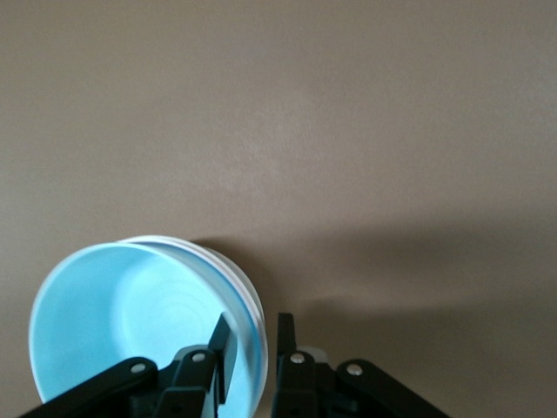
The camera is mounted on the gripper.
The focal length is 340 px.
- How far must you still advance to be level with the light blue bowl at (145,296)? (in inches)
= 1.9
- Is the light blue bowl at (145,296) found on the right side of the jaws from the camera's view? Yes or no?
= No
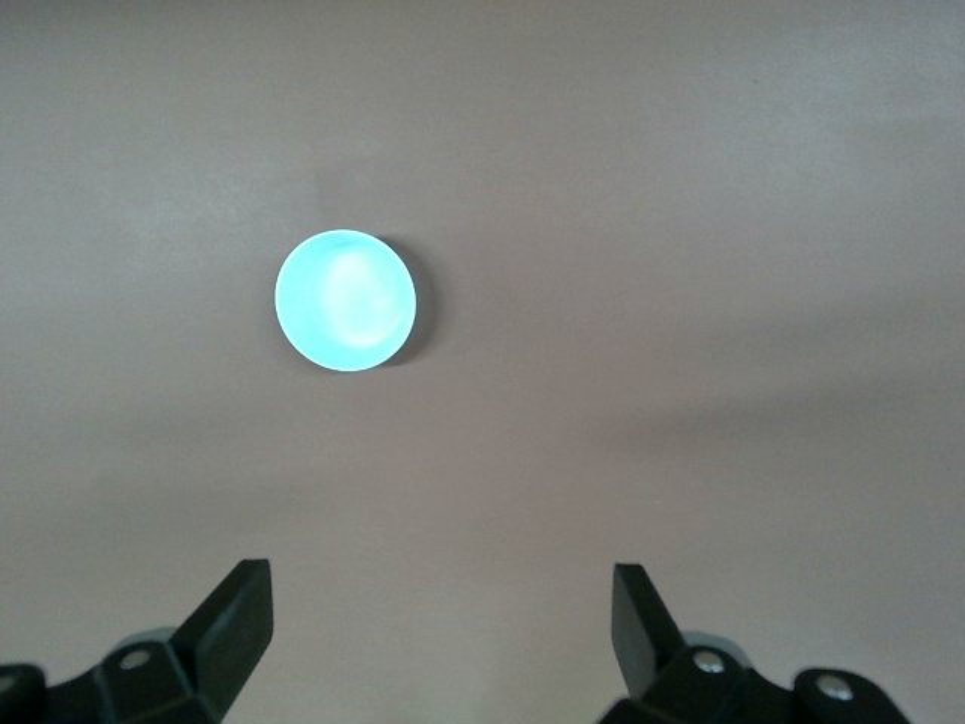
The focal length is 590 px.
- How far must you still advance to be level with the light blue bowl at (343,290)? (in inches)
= 14.9
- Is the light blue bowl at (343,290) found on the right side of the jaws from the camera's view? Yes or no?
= No
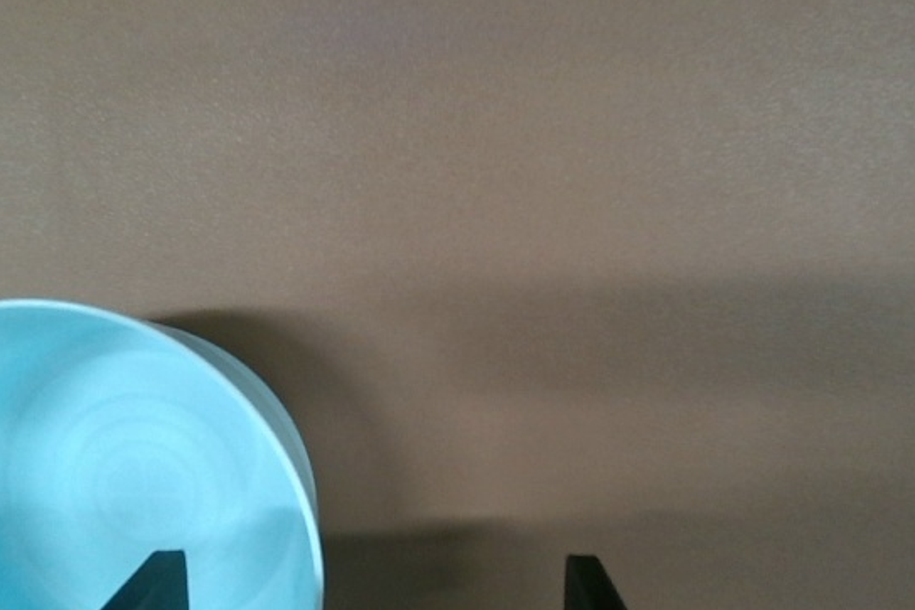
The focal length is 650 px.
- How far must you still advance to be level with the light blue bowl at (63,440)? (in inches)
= 0.8
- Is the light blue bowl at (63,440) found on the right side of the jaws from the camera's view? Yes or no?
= No
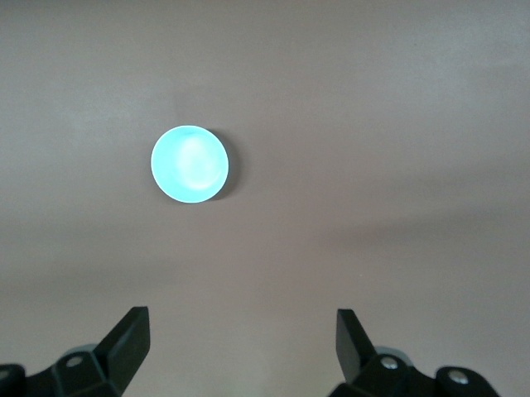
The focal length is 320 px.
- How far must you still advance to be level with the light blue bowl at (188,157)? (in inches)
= 14.9
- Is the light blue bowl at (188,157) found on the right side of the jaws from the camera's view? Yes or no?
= No
